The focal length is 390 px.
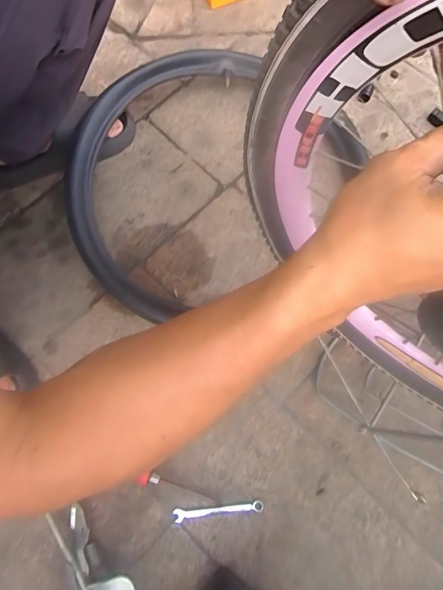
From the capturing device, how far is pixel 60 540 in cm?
45.3

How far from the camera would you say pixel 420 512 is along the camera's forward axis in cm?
49.3

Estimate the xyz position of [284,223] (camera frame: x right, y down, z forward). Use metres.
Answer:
(0.063, -0.072, 0.390)

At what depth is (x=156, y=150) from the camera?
65.6 cm

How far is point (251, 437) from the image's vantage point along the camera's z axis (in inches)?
20.62

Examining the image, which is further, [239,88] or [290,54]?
[239,88]

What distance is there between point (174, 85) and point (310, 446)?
63.0 centimetres

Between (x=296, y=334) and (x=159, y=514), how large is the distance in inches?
15.48

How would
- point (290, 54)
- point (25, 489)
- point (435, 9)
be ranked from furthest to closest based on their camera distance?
point (290, 54), point (25, 489), point (435, 9)

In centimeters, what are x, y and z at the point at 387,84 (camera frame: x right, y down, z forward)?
(29.0, -36.7, 68.1)

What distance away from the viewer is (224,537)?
0.48m

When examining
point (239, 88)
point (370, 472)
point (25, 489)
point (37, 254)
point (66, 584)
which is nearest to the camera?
point (25, 489)

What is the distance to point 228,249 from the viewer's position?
609mm

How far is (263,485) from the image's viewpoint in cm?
50.8

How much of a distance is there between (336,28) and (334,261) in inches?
4.88

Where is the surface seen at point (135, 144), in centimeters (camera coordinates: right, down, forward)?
(-14.5, -25.3, 65.6)

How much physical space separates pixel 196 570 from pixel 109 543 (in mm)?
113

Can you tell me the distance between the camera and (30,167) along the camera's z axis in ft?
2.08

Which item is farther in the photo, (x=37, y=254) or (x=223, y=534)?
(x=37, y=254)

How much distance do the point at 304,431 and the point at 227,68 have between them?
0.58 meters

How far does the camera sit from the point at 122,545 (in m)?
0.48

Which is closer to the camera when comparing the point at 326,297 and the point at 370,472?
the point at 326,297

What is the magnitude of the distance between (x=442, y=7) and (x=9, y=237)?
624mm
